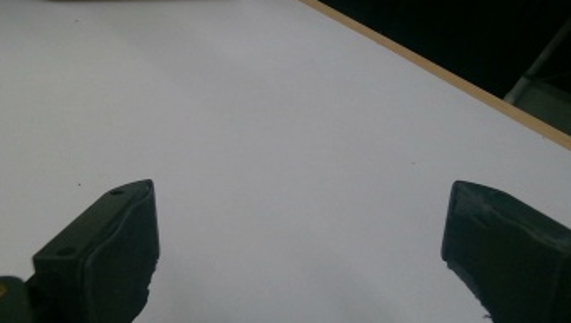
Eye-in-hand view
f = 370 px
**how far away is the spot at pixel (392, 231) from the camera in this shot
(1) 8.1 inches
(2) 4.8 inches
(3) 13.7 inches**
(1) 8.1 inches

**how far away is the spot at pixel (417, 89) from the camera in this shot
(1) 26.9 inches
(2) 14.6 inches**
(2) 14.6 inches

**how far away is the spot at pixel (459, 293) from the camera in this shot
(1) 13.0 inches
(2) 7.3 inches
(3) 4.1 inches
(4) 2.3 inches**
(2) 7.3 inches

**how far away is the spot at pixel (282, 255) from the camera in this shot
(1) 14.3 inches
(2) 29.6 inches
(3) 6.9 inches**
(3) 6.9 inches

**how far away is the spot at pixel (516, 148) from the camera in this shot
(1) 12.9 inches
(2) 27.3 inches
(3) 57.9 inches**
(1) 12.9 inches

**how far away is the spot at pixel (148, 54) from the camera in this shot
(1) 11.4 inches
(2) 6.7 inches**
(1) 11.4 inches

